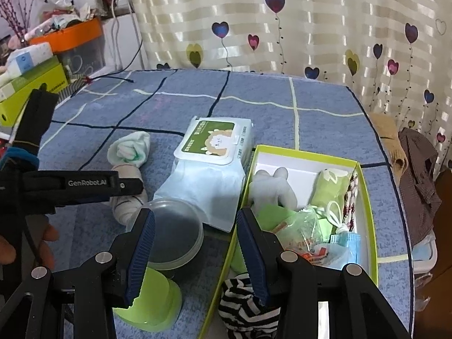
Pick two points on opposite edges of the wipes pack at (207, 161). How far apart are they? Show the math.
Physical span ~ 8.2 cm
Edge pixels: (176, 147), (244, 179)
Span in pixels = sqrt((244 - 176)**2 + (179 - 147)**2) = 75 px
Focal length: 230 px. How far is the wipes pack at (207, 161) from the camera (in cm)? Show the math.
Distance = focal length * physical span / span in pixels = 230 * 8.2 / 75 = 25.1 cm
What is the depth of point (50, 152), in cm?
39.7
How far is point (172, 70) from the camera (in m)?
0.639
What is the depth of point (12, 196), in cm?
11.9
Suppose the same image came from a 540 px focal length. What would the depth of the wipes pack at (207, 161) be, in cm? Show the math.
Distance = focal length * physical span / span in pixels = 540 * 8.2 / 75 = 59.0 cm
